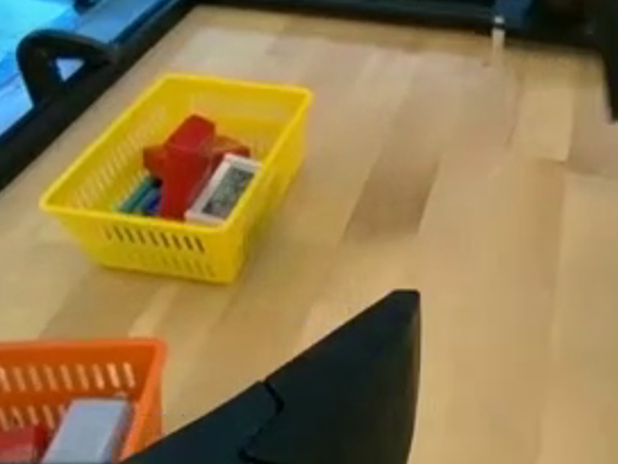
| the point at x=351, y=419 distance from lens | 72mm |
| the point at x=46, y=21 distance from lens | 2768mm |
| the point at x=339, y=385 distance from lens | 76mm |
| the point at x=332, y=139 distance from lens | 576mm |
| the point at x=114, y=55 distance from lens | 658mm |
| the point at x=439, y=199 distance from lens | 509mm |
